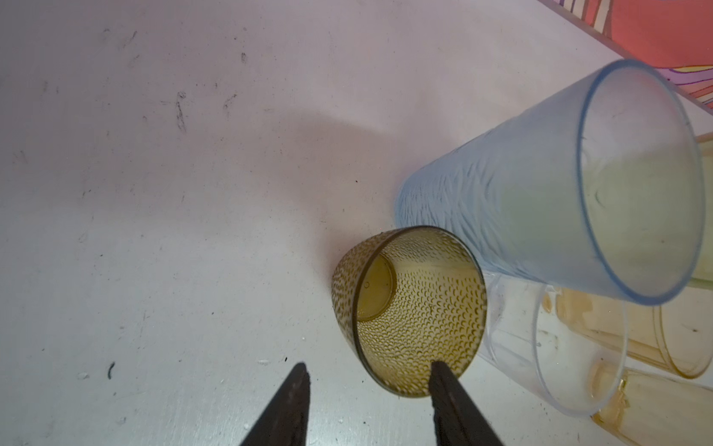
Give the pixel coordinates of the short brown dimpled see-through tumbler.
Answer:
[411, 311]

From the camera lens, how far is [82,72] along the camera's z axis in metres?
0.159

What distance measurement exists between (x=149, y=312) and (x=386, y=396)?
0.160 m

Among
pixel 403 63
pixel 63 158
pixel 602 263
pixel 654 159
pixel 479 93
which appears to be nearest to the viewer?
pixel 602 263

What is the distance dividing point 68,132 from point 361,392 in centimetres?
22.3

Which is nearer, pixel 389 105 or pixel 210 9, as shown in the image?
pixel 210 9

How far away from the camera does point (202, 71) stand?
0.179 meters

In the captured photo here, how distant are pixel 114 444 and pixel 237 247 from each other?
0.109 m

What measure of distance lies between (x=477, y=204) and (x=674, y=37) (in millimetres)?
465

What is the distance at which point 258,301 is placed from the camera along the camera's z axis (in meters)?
0.184

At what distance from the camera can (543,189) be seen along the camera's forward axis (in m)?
0.095

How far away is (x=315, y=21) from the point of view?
205 mm

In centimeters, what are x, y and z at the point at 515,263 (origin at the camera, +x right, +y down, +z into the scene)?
(7.1, 1.7, 12.4)

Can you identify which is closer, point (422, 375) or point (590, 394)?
point (422, 375)

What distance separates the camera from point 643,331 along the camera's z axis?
189 millimetres

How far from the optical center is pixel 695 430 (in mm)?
208

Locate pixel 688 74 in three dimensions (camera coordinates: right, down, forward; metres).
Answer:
(0.488, -0.203, 0.393)

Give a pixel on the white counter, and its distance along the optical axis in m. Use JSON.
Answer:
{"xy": [135, 187], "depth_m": 0.165}

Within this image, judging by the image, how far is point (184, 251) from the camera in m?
0.171
